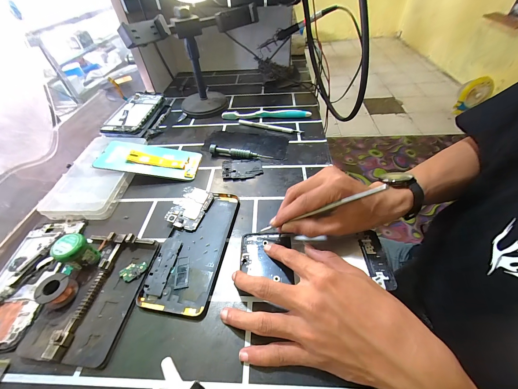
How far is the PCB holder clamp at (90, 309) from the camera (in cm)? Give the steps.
Edge pixels: (120, 233), (58, 363)
Real size parallel to the image plane ≈ 15.4 cm
Size in pixels = √((120 − 58)² + (363 − 233)²) = 144 px
Focal length ≈ 230 px
Depth = focal length × real size / size in pixels = 230 × 15.4 / 144 = 24.6 cm
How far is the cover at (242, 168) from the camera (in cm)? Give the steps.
Edge pixels: (222, 170), (262, 168)
Real size parallel to the image plane ≈ 6.8 cm
Size in pixels = √((262 − 222)² + (170 − 168)²) = 40 px
Depth = focal length × real size / size in pixels = 230 × 6.8 / 40 = 39.1 cm
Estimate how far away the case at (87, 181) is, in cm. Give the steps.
Edge pixels: (135, 138), (64, 219)
Real size parallel to the image plane ≈ 17.9 cm
Size in pixels = √((135 − 64)² + (219 − 138)²) = 108 px
Depth = focal length × real size / size in pixels = 230 × 17.9 / 108 = 38.1 cm
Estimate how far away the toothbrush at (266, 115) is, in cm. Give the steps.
Edge pixels: (221, 115), (311, 113)
Real size parallel to the image plane ≈ 19.4 cm
Size in pixels = √((311 − 221)² + (115 − 113)²) = 90 px
Depth = focal length × real size / size in pixels = 230 × 19.4 / 90 = 49.6 cm
